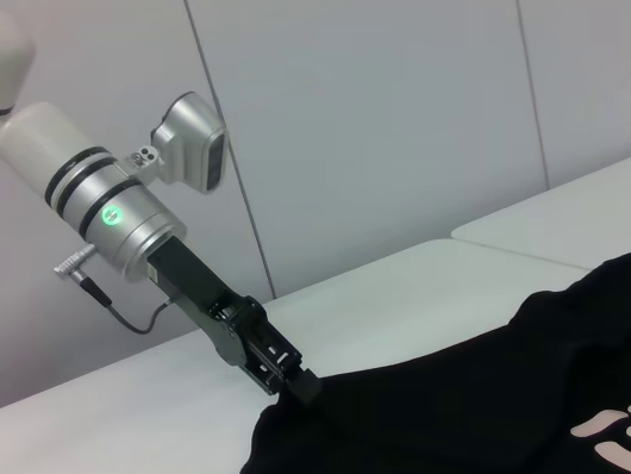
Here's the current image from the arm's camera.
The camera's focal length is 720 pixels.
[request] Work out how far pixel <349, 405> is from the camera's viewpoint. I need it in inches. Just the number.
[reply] 20
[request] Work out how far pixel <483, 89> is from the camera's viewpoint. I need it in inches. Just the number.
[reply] 36
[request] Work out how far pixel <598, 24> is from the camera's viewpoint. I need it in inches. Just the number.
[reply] 38
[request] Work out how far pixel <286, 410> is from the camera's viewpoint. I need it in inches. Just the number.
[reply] 21
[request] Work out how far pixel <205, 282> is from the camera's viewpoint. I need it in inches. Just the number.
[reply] 20
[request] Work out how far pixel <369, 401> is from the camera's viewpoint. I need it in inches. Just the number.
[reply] 20
